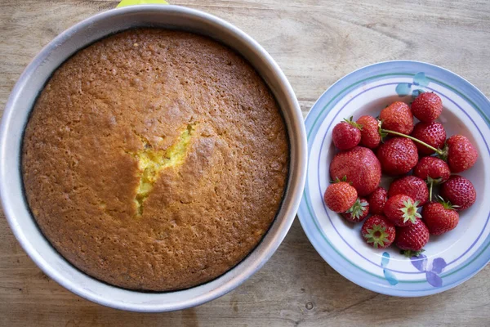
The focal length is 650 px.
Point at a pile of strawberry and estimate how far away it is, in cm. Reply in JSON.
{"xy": [399, 163], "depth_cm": 61.5}
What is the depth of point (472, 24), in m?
0.653
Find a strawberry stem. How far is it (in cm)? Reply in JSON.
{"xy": [414, 140], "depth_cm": 62.3}
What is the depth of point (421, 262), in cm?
62.4
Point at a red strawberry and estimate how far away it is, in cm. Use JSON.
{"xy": [358, 169], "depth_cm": 60.4}
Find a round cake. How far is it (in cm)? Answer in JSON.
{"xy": [154, 159], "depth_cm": 52.2}
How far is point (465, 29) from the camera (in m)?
0.652
